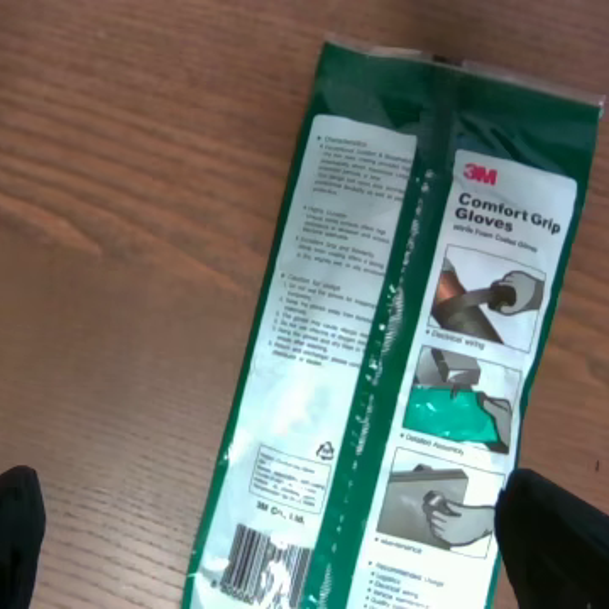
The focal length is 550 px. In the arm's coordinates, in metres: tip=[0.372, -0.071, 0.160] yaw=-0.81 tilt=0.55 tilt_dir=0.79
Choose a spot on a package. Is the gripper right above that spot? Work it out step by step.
Package: at (442, 166)
Going straight down, the gripper lands at: (270, 411)
Gap right in the image ~ 0.079 m
Gap up in the image ~ 0.114 m
Image right, in the arm's axes = (cos(yaw), sin(yaw)) = (cos(-0.81), sin(-0.81)) = (0.689, -0.724)
Image up, in the arm's axes = (-sin(yaw), cos(yaw)) = (0.724, 0.689)
Move = gap right * image right + gap up * image up = 0.079 * (0.689, -0.724) + 0.114 * (0.724, 0.689) = (0.137, 0.021) m
New position = tip + move = (0.372, -0.071) + (0.137, 0.021) = (0.509, -0.050) m
Distance to move = sqrt(0.137**2 + 0.021**2) = 0.139 m
Lined up (within 0.02 m)? 0.139 >= 0.02, so no
